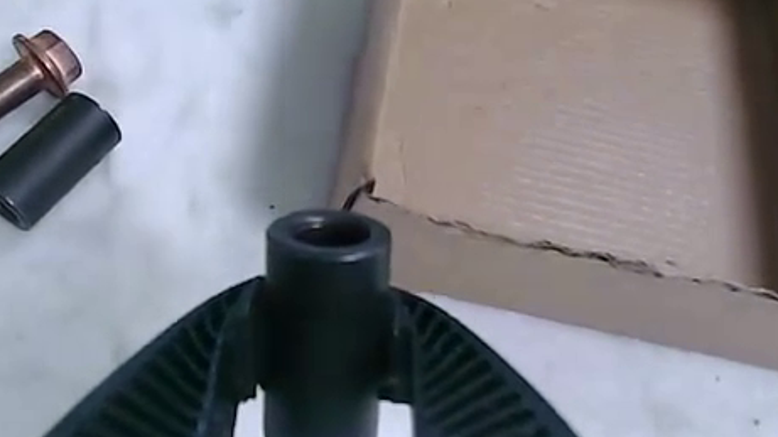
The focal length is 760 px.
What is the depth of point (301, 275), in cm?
11.7
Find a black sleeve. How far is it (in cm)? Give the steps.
Pixel: (326, 358)
Edge pixels: (252, 338), (394, 338)
Size in the image = 394 − 252 = 142 px
Real size ≈ 2.4 cm
Depth = focal length × real size ÷ size in the image = 760 × 2.4 ÷ 142 = 12.8 cm
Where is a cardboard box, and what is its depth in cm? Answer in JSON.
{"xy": [610, 291], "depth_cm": 18.7}
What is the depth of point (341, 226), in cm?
13.1
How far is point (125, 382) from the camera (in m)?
0.10
